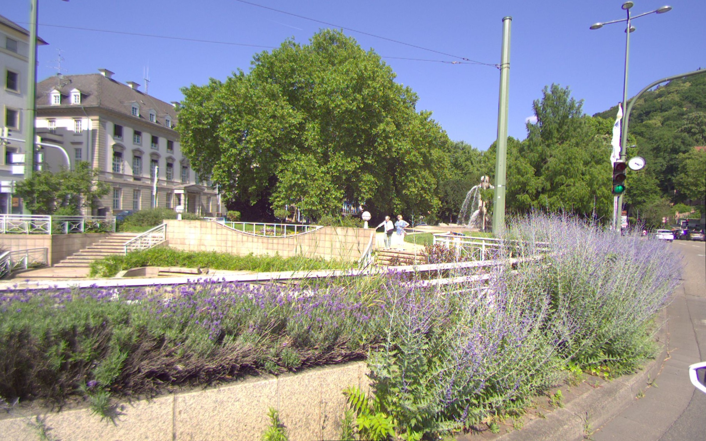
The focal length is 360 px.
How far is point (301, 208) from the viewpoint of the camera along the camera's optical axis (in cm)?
2872

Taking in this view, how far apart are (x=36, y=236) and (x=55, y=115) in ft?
134

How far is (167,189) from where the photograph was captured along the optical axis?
58.9 m

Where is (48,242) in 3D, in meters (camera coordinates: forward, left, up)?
(17.58, 14.92, -0.92)

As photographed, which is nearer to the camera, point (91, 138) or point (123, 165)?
point (91, 138)

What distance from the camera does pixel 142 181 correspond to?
176 ft

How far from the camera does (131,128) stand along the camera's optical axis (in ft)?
169

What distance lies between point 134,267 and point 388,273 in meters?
14.8

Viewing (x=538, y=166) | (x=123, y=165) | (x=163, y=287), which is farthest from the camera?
(x=123, y=165)

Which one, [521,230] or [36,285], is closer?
[521,230]

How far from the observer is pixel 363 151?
112 feet

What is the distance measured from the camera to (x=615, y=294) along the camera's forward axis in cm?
383

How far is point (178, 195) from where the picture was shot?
214ft

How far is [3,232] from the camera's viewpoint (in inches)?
672

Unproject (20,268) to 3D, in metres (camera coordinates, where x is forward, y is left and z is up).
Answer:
(16.06, 14.89, -1.91)

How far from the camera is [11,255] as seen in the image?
56.3 ft

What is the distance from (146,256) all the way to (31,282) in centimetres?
428

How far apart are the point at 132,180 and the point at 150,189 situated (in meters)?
3.97

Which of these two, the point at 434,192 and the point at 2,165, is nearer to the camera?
the point at 2,165

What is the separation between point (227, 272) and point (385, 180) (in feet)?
79.6

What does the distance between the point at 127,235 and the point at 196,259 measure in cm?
573

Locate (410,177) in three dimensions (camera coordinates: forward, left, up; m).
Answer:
(37.17, -5.68, 4.48)

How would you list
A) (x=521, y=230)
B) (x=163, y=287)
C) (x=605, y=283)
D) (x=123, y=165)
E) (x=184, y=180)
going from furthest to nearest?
(x=184, y=180)
(x=123, y=165)
(x=163, y=287)
(x=521, y=230)
(x=605, y=283)
